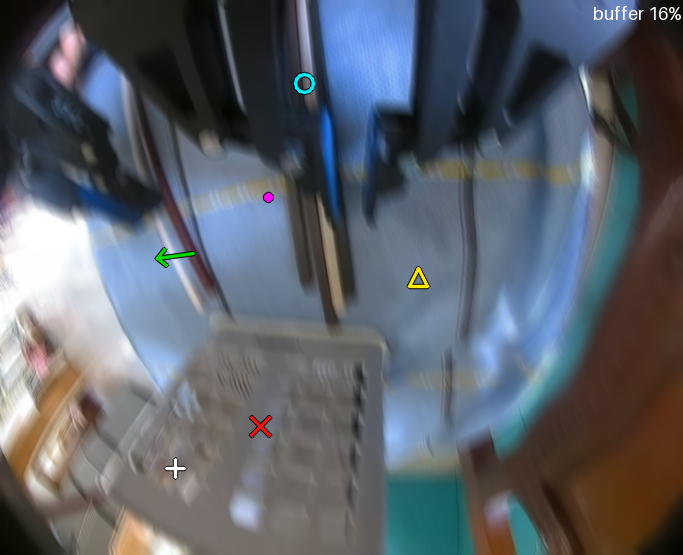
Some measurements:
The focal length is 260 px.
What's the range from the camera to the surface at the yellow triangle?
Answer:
14 cm
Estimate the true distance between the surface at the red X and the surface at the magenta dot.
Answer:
12 cm
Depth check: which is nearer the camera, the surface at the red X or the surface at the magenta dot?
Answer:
the surface at the red X
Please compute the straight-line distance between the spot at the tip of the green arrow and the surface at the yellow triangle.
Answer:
19 cm
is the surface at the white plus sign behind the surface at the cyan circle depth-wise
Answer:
nope
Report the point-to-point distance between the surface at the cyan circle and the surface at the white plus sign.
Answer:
19 cm
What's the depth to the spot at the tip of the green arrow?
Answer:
16 cm
